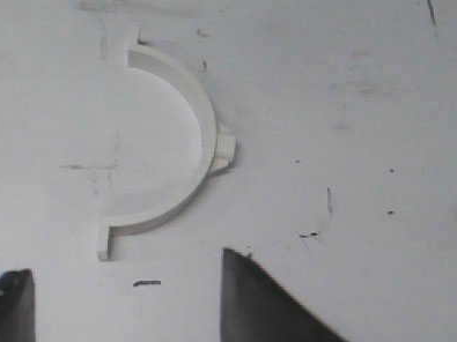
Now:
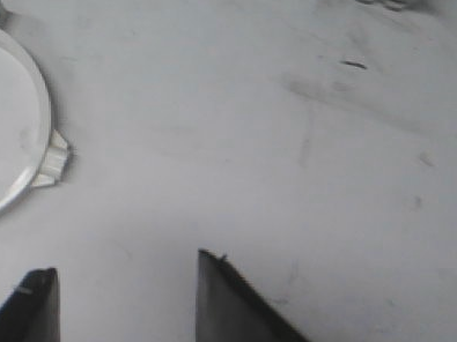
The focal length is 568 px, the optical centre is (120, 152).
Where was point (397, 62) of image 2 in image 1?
out of view
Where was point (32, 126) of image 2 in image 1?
out of view
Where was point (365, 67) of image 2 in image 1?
out of view
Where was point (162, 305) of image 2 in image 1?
[5, 193]
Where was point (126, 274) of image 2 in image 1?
out of view
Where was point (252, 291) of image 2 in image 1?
on the gripper
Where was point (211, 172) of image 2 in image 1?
[28, 81]
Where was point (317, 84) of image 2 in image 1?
[100, 0]
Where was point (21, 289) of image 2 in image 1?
on the gripper
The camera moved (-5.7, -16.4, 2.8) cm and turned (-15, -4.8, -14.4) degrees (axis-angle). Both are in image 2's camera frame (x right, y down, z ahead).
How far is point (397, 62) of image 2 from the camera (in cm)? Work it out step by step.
In image 1: out of view, so can't triangulate
Depth by eye ≈ 33.4 cm
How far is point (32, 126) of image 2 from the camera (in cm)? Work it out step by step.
In image 1: out of view, so can't triangulate
Depth by eye ≈ 33.2 cm
